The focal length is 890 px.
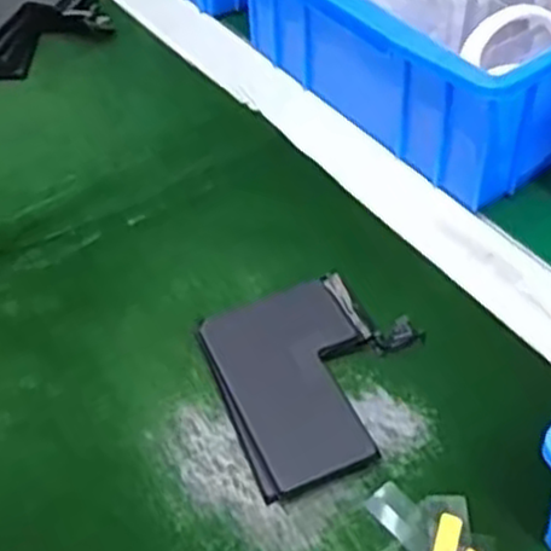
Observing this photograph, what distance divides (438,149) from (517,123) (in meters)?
0.04

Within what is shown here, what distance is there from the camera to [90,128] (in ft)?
1.62

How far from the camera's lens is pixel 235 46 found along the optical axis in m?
0.58

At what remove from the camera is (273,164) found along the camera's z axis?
1.509 ft

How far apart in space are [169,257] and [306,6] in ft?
0.50

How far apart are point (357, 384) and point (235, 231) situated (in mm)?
106

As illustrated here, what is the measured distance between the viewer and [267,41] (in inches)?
20.60

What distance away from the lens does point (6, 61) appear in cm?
52.0

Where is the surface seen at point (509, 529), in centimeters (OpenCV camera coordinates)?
(8.3, 9.0, 32.6)

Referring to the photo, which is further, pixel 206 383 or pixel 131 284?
pixel 131 284

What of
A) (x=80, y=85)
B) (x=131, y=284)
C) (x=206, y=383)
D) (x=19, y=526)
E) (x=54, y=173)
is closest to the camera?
(x=19, y=526)

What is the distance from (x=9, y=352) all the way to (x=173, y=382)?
75 mm

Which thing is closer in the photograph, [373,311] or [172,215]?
[373,311]

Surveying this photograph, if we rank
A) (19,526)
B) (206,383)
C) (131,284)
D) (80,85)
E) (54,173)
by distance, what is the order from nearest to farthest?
(19,526)
(206,383)
(131,284)
(54,173)
(80,85)

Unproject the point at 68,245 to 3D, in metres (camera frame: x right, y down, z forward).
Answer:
(-0.100, -0.014, 0.430)

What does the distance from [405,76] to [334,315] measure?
0.12m

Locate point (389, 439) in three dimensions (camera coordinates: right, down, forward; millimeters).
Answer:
(45, 64, 356)

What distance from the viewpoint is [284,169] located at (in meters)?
0.46

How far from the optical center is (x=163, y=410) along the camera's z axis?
365 millimetres

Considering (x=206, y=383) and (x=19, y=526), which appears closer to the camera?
(x=19, y=526)

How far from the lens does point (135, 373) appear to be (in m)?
0.38

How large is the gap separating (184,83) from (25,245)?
0.505ft

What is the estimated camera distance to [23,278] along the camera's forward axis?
418 millimetres
